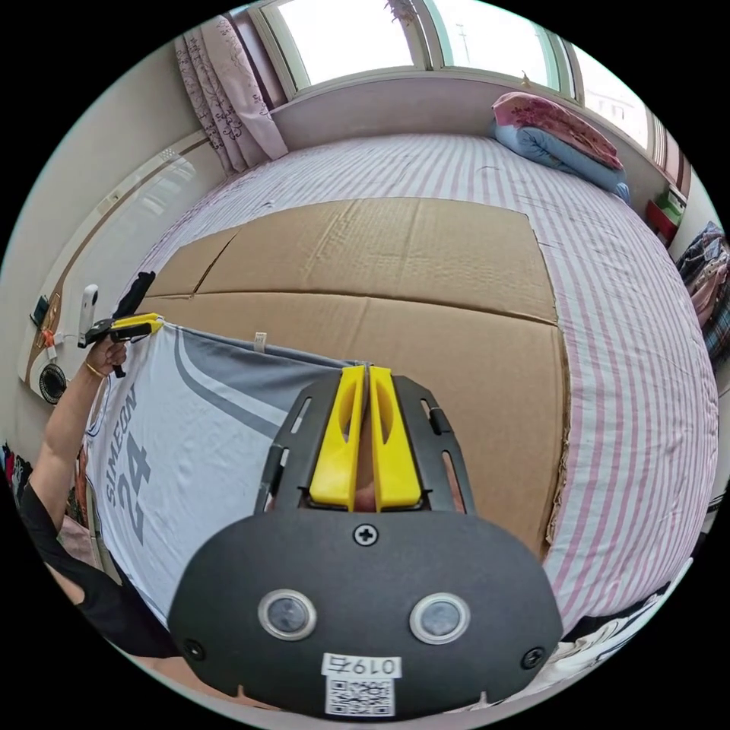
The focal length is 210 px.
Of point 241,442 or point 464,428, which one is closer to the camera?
point 464,428

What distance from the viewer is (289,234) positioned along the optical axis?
410mm

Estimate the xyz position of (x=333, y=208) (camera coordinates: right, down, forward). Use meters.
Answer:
(-0.073, -0.375, 0.414)

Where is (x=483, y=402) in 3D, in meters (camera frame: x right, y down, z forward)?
(0.121, 0.033, 0.197)

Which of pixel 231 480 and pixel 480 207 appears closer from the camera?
pixel 231 480

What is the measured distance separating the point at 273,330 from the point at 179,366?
23.8cm

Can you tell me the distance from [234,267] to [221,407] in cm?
35.4

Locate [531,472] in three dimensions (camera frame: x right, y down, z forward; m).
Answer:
(0.164, 0.101, 0.157)

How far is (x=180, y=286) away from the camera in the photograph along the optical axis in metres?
0.490

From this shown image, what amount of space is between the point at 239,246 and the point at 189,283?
0.197 metres

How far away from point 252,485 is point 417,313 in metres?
0.289

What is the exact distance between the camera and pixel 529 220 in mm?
296

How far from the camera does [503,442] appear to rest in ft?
0.581

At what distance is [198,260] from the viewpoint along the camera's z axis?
52.3 cm

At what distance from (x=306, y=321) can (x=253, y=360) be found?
95 millimetres

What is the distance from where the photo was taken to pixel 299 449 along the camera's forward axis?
7.2 cm

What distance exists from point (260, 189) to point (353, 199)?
782 millimetres

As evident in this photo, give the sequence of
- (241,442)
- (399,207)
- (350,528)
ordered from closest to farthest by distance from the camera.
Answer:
(350,528), (241,442), (399,207)

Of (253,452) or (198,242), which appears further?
(198,242)

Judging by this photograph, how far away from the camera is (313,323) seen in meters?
0.287

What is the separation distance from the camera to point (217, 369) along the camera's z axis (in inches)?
11.60

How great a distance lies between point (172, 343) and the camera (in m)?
0.364

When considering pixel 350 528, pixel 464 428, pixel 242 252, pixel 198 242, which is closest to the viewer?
pixel 350 528
